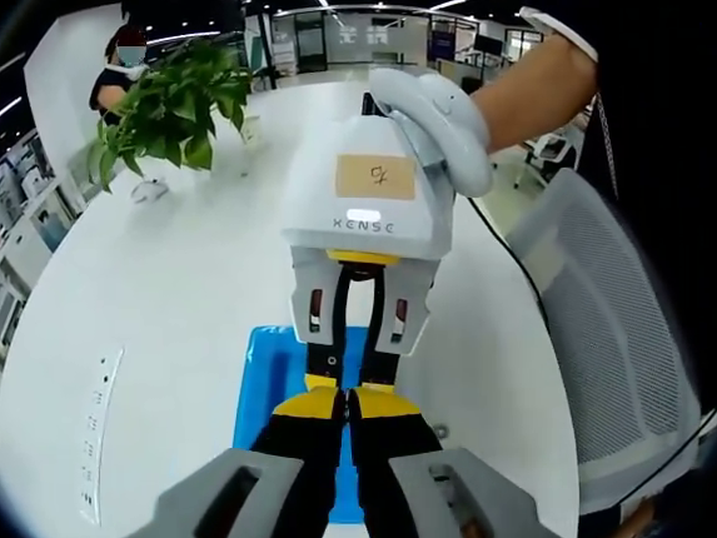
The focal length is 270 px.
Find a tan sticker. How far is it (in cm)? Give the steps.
Pixel: (371, 177)
Edge pixels: (335, 175), (413, 178)
Size in the image = √((413 - 335)² + (178 - 175)²) = 78 px
True size ≈ 2.6 cm
Distance = focal length × true size / size in the image = 270 × 2.6 / 78 = 9.0 cm
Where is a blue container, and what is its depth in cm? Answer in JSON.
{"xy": [277, 355], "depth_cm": 25.7}
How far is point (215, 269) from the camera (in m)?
0.353
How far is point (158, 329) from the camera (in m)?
0.288
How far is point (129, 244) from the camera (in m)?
0.415
